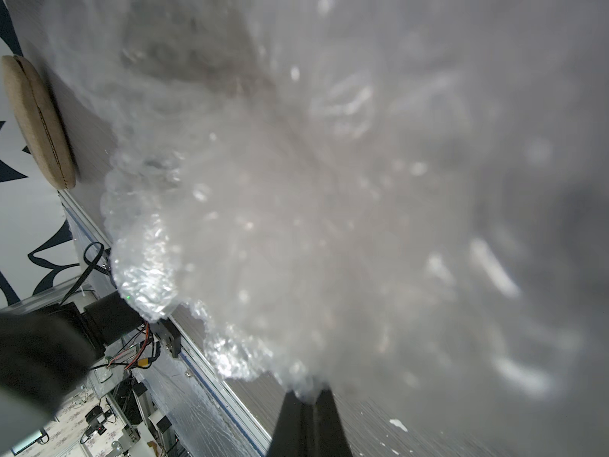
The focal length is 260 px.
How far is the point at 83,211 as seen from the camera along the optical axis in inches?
18.07

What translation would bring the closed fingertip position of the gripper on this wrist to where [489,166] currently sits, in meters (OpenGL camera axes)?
(0.054, 0.069, 0.016)

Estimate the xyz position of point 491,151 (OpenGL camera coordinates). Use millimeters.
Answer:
(58, 22, -77)

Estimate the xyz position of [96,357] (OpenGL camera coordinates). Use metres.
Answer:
(-0.273, -0.158, -0.346)

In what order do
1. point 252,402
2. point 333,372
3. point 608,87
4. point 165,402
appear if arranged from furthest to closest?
point 165,402 → point 252,402 → point 333,372 → point 608,87

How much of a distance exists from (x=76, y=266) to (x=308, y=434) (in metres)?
0.783

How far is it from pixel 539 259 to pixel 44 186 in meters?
0.710

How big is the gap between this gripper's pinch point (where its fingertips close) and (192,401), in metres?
0.469

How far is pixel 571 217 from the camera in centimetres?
7.2

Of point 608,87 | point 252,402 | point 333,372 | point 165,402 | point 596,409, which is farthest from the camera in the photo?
point 165,402

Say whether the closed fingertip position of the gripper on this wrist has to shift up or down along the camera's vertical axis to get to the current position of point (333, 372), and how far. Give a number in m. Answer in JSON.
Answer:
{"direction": "down", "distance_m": 0.033}

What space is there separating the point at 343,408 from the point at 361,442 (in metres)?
0.029

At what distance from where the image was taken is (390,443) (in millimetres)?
170

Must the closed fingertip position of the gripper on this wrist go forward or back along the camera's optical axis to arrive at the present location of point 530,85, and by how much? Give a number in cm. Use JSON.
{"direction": "back", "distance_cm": 2.7}

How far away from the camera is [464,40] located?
0.072m

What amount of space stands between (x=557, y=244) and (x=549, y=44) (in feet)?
0.173

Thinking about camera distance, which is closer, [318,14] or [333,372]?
[318,14]

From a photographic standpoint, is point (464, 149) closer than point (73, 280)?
Yes

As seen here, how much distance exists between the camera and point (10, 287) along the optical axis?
54.8 centimetres

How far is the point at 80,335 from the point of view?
33.9 centimetres

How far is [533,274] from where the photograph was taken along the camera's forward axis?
0.272 feet

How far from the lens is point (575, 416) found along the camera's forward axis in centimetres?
9.2

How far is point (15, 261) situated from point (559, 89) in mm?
795

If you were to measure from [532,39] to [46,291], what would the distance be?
0.864 metres

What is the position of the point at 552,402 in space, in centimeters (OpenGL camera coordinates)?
(9.7, -6.3, -9.6)

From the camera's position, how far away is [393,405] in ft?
0.511

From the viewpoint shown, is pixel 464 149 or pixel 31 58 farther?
pixel 31 58
